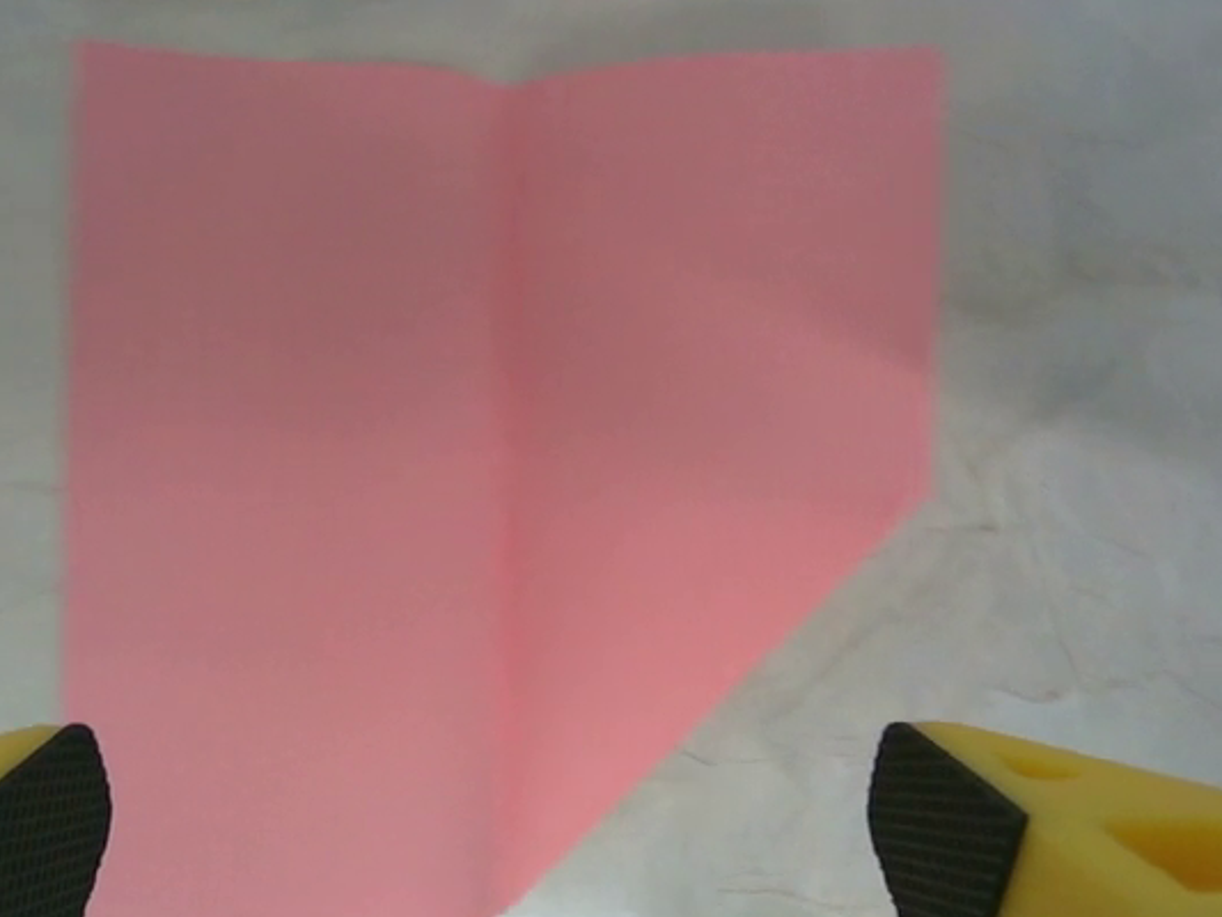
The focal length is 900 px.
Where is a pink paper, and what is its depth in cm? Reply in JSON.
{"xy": [494, 404], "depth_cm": 21.4}
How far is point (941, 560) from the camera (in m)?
0.248
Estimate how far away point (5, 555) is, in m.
0.184
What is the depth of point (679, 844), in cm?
22.4
